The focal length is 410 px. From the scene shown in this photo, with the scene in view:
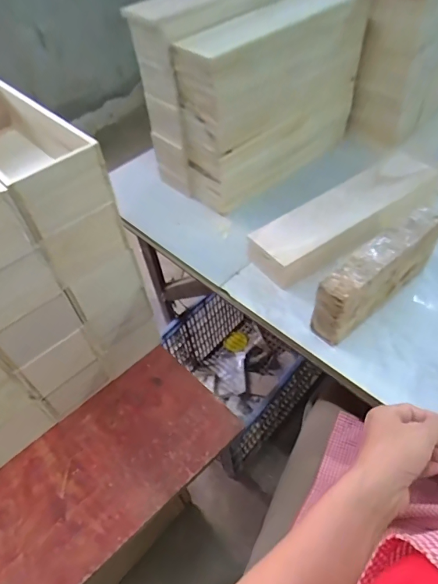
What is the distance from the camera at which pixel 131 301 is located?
2.420 feet

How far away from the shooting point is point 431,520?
17.22 inches

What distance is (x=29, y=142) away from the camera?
2.392ft

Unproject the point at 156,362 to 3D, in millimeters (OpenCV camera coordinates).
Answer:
(-128, 144, 832)

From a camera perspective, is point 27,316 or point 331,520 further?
point 27,316

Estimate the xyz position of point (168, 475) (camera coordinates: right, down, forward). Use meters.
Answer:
(-0.087, 0.314, 0.689)

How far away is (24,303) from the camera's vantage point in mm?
586

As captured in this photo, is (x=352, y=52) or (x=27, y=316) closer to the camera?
(x=27, y=316)

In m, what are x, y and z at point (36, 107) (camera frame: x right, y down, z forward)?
(-0.269, -0.270, 0.617)

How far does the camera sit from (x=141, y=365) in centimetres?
83.8

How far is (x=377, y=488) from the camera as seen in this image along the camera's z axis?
339 millimetres

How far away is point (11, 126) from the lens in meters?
0.768

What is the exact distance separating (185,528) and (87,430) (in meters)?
0.461

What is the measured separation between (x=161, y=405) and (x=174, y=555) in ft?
1.581

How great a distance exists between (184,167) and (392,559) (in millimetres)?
652

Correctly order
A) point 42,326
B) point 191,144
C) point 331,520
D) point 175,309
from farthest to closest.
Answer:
1. point 175,309
2. point 191,144
3. point 42,326
4. point 331,520

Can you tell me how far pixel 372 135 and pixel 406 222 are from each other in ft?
1.538

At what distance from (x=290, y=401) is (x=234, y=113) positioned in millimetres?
821

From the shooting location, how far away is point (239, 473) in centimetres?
109.8

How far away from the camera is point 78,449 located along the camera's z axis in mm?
745

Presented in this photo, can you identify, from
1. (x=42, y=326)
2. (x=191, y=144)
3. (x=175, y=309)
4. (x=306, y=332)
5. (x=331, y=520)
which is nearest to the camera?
(x=331, y=520)

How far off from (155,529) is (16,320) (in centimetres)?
69.5

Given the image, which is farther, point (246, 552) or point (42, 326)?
point (246, 552)
